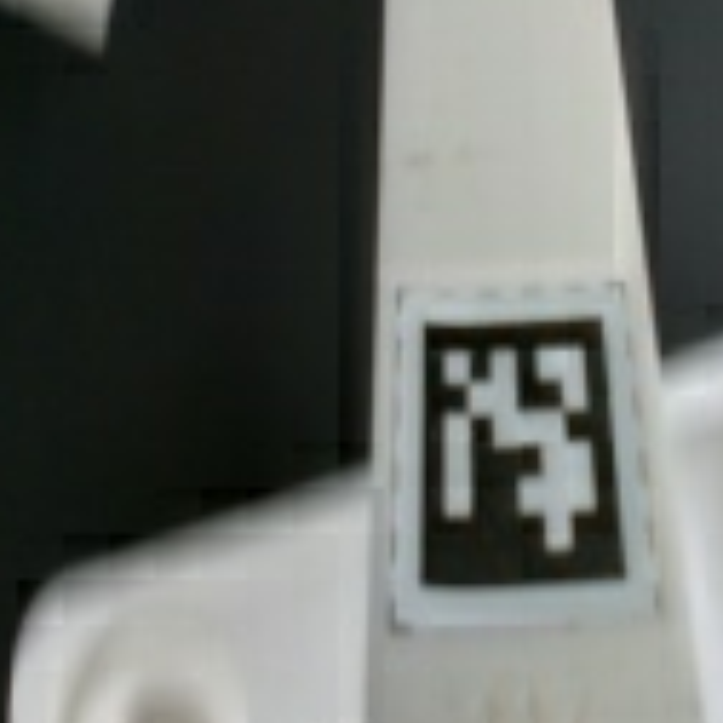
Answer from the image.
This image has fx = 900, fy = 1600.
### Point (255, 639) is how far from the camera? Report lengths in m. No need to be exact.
0.22 meters

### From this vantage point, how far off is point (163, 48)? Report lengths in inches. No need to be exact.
9 inches

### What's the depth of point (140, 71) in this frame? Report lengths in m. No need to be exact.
0.23 meters

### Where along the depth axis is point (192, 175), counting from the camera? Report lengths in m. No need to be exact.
0.23 meters

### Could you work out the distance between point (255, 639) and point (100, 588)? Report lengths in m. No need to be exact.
0.04 meters

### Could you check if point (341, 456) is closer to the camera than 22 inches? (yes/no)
yes

